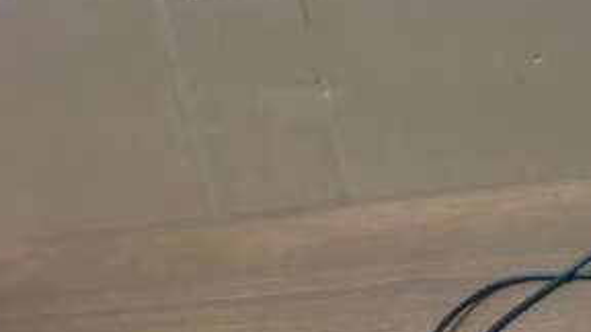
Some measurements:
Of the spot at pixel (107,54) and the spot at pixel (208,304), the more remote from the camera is the spot at pixel (107,54).
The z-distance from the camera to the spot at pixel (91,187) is 742 millimeters.
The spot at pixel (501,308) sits 430 millimeters from the camera.
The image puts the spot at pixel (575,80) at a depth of 561 millimeters.
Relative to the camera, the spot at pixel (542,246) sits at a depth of 491 millimeters.
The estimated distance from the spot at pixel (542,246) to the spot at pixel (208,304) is 268 millimeters.
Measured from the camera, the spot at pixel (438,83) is 597 millimeters away.
